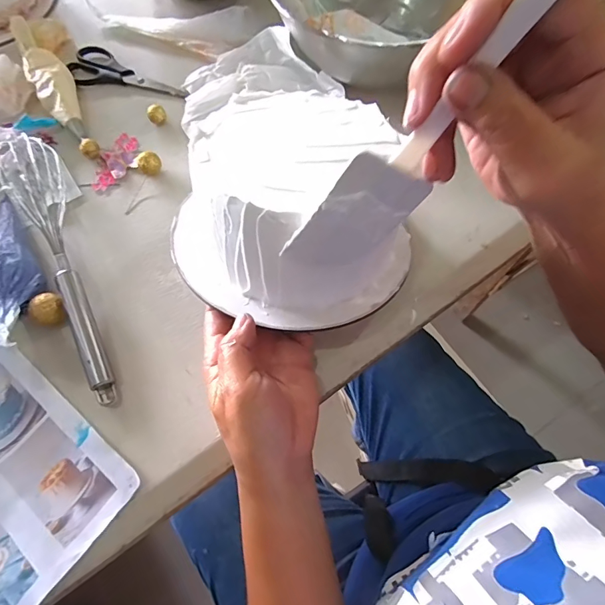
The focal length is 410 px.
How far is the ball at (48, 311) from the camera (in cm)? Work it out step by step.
Edges: (27, 310), (65, 310)
True size ≈ 3.1 cm
Size in pixels = 65 - 27 = 38 px
Distance = focal length × true size / size in pixels = 410 × 3.1 / 38 = 33.4 cm
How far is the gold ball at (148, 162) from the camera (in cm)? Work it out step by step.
Edges: (136, 163), (162, 163)
True size ≈ 2.6 cm
Size in pixels = 162 - 136 = 26 px
Distance = focal length × true size / size in pixels = 410 × 2.6 / 26 = 41.0 cm
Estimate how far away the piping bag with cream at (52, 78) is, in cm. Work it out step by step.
Edges: (40, 19), (79, 140)
True size ≈ 14.1 cm
Size in pixels = √((79 - 40)² + (140 - 19)²) = 127 px
Distance = focal length × true size / size in pixels = 410 × 14.1 / 127 = 45.5 cm
